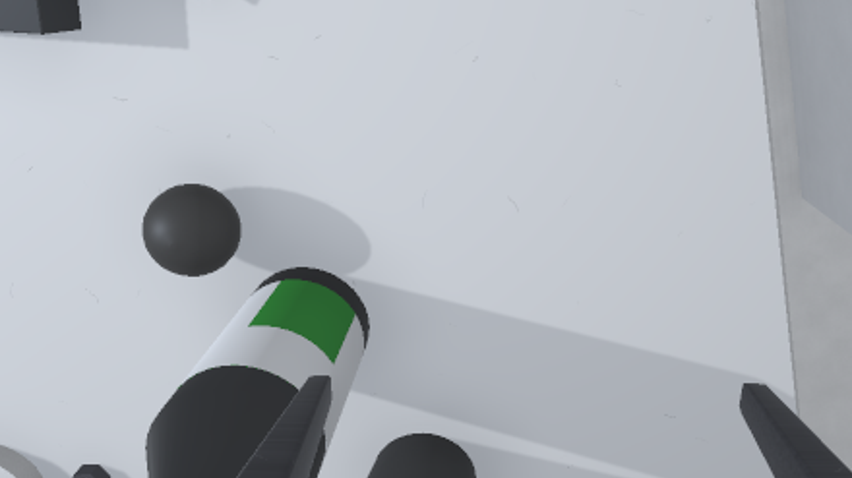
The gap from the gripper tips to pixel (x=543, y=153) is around 20cm.
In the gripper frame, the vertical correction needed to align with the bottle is 7cm down.
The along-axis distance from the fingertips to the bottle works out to 9cm.
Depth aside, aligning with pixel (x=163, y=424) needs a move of 11cm to the left and 7cm down.
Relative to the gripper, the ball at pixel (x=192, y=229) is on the left.
